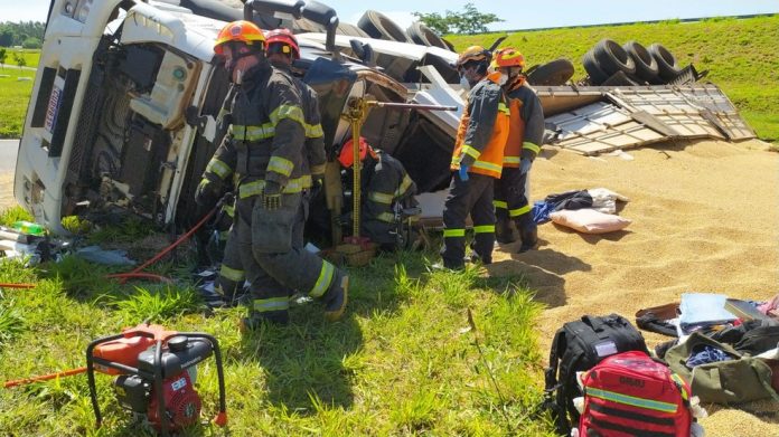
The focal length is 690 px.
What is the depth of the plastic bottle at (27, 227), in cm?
537.5
